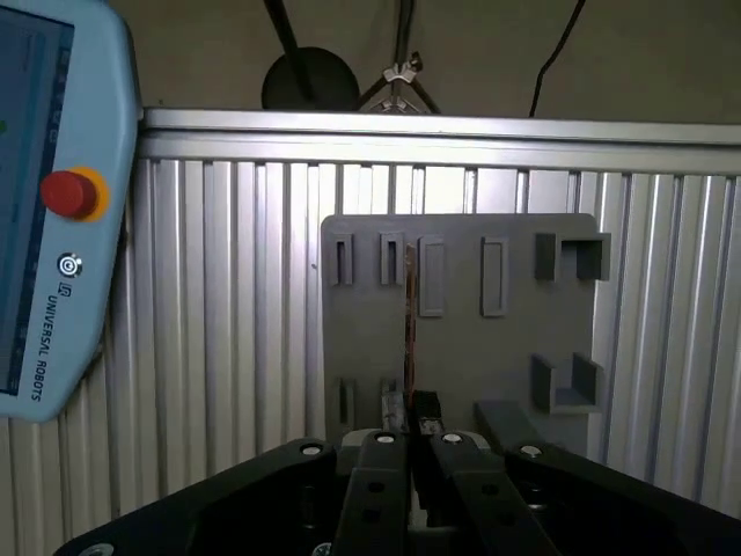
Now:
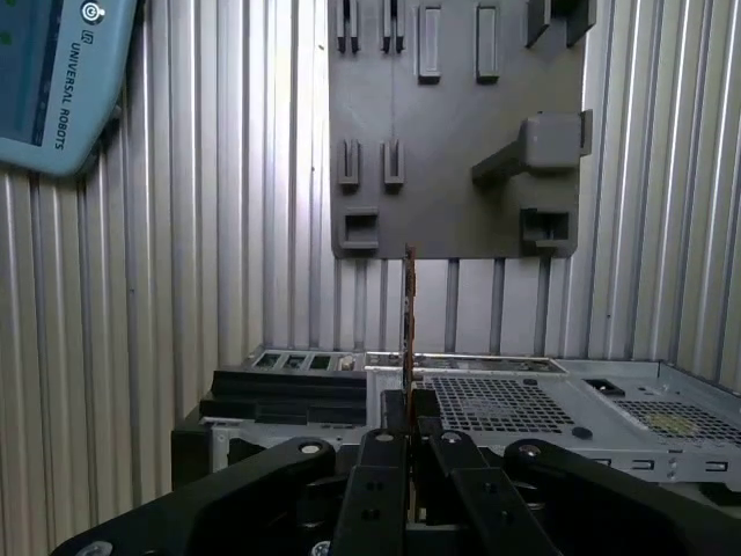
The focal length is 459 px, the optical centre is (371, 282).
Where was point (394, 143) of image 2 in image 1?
[392, 377]
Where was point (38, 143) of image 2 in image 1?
[14, 391]
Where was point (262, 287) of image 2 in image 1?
hidden
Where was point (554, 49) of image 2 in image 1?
[563, 281]
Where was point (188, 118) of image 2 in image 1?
[174, 345]
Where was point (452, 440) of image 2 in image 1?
on the gripper
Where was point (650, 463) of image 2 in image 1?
out of view
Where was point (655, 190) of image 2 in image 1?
[667, 418]
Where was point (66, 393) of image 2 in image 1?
out of view
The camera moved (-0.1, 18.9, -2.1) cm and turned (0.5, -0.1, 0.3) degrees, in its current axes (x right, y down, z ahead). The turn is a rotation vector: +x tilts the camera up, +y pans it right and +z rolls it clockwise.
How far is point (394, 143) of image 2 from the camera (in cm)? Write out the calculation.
Match in image 1: (392, 377)
Lens distortion: small
Corrected for the turn = (392, 377) rotated by (-0.5, 0.1, -0.3) degrees = (393, 381)
Disparity in y = 381 − 143 = 238 px
Pixels from centre = 381 − 282 = 99 px
Depth = (focal length × move down − pixels from centre × move ahead) / disparity = (459 × 18.9 − 99 × (-2.1)) / 238 = (8675.1 − (-207.9)) / 238 = 8883 / 238 = 37.3 cm
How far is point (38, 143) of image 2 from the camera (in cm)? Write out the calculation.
Match in image 1: (14, 391)
Lens distortion: small
Corrected for the turn = (14, 391) rotated by (-0.5, 0.1, -0.3) degrees = (15, 397)
Disparity in y = 397 − 143 = 254 px
Pixels from centre = 397 − 282 = 115 px
Depth = (focal length × move down − pixels from centre × move ahead) / disparity = (459 × 18.9 − 115 × (-2.1)) / 254 = (8675.1 − (-241.5)) / 254 = 8916.6 / 254 = 35.1 cm
